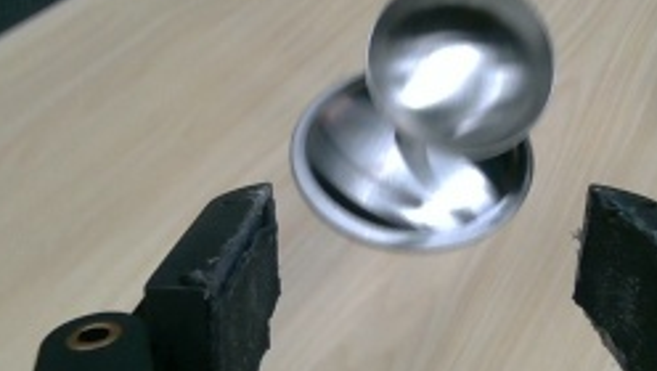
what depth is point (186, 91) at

The depth of point (186, 91) is 0.394 meters.

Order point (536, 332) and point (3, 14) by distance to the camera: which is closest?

Of the two, point (536, 332) and point (3, 14), the one nearest the camera is point (536, 332).

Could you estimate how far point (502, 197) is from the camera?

Seen from the camera, point (502, 197) lies at a depth of 0.329 meters.

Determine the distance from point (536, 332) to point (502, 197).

The actual distance between point (536, 332) and point (502, 197) is close to 0.083 meters.

